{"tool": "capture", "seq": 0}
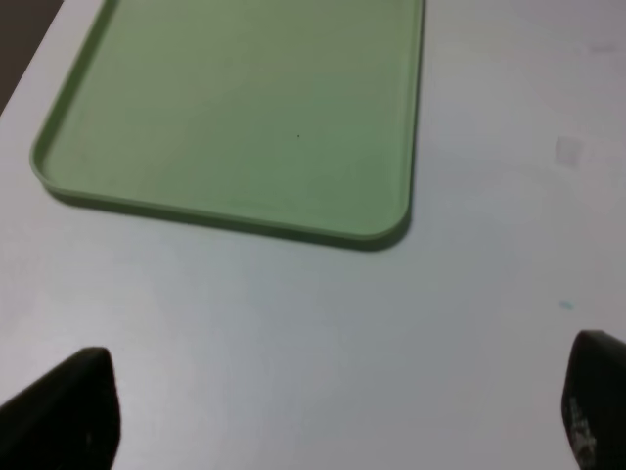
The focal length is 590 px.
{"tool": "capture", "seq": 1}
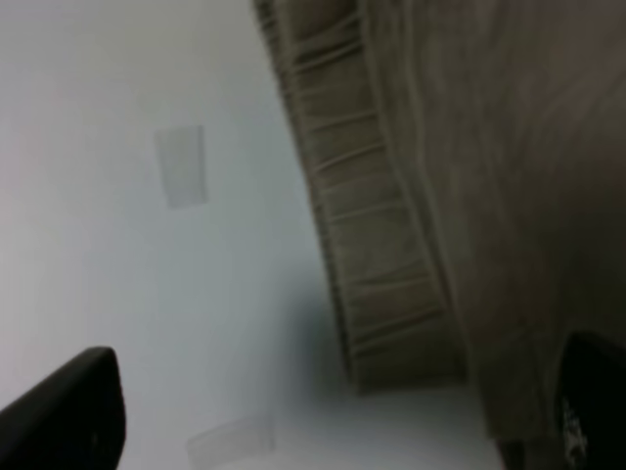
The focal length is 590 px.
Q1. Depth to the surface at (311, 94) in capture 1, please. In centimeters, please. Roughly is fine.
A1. Approx. 20 cm

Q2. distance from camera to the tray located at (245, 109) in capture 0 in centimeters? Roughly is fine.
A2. Approx. 46 cm

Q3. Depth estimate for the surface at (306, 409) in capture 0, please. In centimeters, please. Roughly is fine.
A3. Approx. 34 cm

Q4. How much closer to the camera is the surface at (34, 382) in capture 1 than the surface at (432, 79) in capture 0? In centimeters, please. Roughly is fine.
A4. 28 cm

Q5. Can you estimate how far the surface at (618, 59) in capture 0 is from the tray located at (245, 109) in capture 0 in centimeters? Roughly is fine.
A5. Approx. 33 cm

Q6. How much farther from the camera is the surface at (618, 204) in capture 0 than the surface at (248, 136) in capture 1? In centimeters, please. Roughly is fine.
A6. 21 cm

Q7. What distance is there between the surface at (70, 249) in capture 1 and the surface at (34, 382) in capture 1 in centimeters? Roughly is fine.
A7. Approx. 5 cm

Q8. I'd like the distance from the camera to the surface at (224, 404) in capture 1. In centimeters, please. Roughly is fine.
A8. Approx. 22 cm

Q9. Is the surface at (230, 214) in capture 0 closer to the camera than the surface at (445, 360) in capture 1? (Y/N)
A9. N

